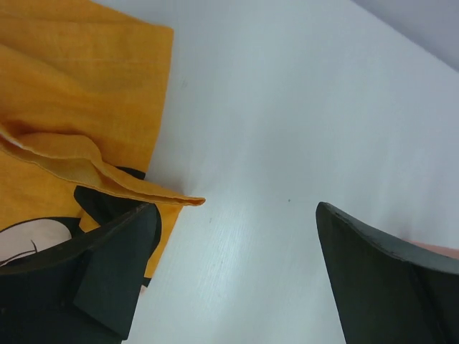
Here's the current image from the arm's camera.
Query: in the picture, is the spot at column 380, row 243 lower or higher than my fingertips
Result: lower
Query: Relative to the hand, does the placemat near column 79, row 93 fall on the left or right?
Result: left
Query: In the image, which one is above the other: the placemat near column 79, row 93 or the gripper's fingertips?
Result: the placemat near column 79, row 93
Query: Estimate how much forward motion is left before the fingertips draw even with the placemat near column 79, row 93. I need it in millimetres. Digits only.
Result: 197
